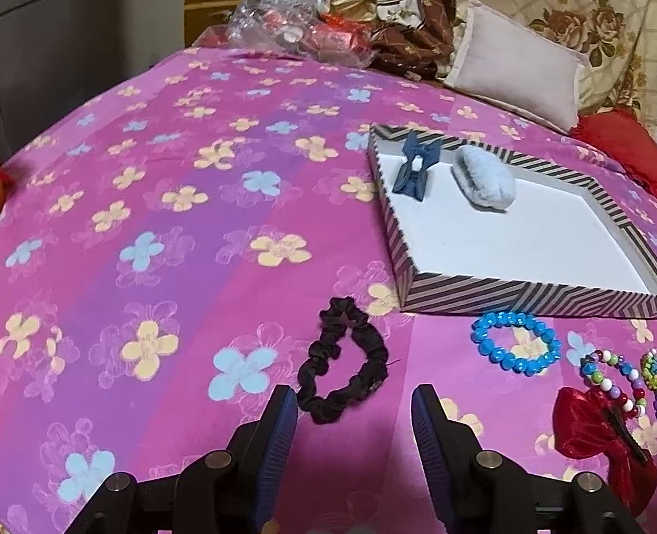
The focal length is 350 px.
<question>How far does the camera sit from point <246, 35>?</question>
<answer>approx. 68.9 centimeters</answer>
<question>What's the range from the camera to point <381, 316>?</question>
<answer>approx. 21.6 centimeters</answer>
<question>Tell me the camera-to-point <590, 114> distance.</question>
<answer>approx. 78.0 centimeters</answer>
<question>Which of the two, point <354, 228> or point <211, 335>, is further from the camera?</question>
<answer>point <354, 228></answer>
